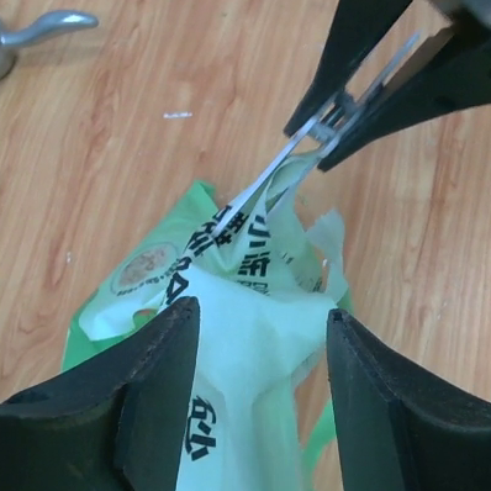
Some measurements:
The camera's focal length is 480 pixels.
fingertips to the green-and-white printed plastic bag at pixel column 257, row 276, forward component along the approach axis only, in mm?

Around 48 mm forward.

